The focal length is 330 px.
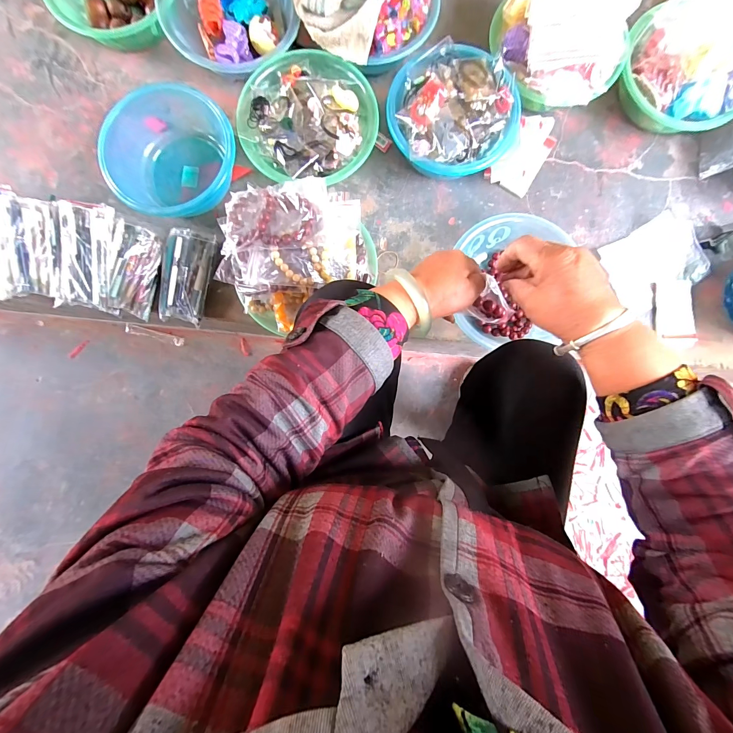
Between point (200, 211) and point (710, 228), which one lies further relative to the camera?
point (710, 228)

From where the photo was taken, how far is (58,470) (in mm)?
756

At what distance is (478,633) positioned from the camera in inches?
6.07

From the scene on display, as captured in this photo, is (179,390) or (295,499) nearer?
(295,499)

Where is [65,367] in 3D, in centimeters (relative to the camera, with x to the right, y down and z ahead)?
(-73.4, 0.2, 79.9)

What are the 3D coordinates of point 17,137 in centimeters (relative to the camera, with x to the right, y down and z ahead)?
(-66.7, -43.8, 62.7)

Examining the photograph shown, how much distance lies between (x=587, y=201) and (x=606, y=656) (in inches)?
29.15

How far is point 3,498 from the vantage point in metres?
0.78

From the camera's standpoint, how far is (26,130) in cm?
62.9

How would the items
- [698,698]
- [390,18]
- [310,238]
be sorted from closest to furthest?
[698,698], [310,238], [390,18]

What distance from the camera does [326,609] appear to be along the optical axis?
165mm

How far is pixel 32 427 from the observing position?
2.575ft

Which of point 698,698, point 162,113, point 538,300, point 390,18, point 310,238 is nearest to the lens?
point 698,698

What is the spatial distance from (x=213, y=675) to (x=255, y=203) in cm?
51.0

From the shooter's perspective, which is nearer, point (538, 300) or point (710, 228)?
point (538, 300)

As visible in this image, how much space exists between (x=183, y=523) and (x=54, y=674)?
7.5 centimetres

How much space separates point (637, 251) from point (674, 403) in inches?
21.19

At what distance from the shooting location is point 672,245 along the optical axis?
2.072 ft

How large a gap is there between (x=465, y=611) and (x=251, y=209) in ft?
1.69

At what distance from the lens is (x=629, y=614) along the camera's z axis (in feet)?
0.69

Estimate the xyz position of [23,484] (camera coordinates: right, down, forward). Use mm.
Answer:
(-812, 278, 774)

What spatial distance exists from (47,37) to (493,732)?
1.13m

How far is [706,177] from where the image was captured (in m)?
0.64
